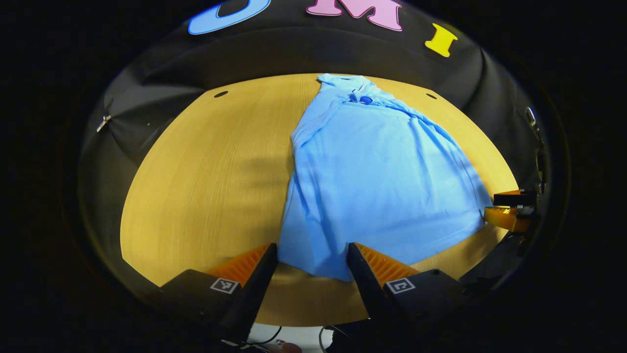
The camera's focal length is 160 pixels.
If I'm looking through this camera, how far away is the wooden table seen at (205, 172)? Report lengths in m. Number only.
0.188

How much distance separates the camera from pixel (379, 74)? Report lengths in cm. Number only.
46.0

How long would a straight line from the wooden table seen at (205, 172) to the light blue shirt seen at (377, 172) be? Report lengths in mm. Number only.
232

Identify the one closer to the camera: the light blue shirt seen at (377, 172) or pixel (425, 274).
pixel (425, 274)

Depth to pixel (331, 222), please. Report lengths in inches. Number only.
5.5

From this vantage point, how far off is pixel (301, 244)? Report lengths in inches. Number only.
5.1

